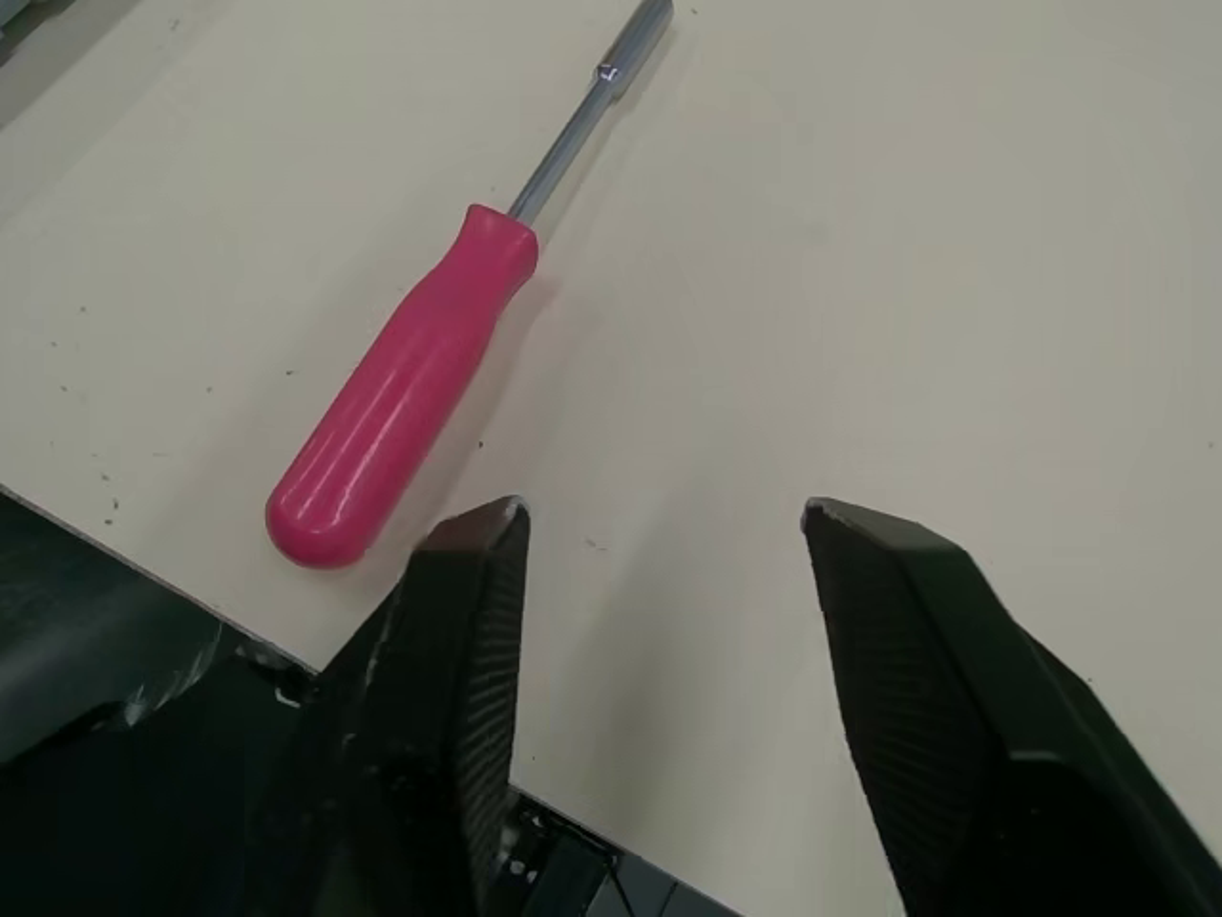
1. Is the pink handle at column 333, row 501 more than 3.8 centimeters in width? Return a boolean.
false
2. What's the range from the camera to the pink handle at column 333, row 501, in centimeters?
About 13.6 centimeters from the camera.
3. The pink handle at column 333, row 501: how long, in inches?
It's about 3.2 inches long.
